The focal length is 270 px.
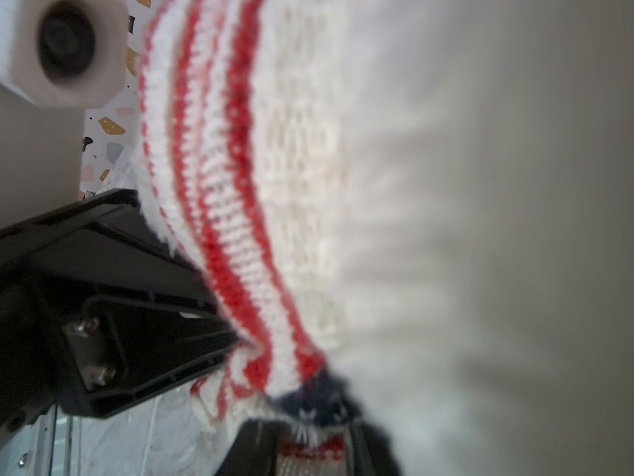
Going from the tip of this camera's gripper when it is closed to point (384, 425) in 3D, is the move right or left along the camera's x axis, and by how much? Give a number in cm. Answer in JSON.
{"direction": "right", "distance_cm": 2.0}

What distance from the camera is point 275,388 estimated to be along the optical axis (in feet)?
0.220

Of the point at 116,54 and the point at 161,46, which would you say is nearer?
the point at 161,46

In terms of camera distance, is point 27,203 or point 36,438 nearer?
point 27,203

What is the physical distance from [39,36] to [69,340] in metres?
0.082

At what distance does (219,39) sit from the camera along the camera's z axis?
0.159ft

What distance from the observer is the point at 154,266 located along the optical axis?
0.094 meters

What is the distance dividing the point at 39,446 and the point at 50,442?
0.017 metres

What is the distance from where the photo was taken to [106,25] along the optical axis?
7.4 cm

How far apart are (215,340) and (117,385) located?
0.123 feet

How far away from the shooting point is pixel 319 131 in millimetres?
51

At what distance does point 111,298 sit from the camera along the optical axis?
0.283 feet

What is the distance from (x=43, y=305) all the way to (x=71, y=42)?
0.072 m

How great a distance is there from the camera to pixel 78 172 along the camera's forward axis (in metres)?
0.106

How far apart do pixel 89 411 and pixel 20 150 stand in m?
0.087

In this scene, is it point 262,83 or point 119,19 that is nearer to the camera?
point 262,83

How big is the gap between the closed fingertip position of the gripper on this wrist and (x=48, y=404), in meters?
0.097

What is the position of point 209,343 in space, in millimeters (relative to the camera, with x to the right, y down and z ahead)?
(-44, 40, 109)

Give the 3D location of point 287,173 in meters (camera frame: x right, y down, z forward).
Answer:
(-0.006, -0.012, 0.052)

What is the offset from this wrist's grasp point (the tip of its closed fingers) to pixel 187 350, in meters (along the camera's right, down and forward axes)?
(-0.051, -0.006, 0.015)

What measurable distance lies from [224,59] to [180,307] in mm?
76

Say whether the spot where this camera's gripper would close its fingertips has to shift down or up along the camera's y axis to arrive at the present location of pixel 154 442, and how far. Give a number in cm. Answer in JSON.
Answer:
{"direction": "down", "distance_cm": 6.1}

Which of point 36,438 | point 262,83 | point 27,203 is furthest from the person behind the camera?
point 36,438

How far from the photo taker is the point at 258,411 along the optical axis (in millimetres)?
70

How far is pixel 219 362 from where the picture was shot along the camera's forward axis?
0.349ft

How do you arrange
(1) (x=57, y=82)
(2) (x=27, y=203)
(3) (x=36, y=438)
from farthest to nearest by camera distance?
(3) (x=36, y=438) → (2) (x=27, y=203) → (1) (x=57, y=82)

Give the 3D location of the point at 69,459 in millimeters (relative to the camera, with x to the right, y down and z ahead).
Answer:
(-191, 159, 203)
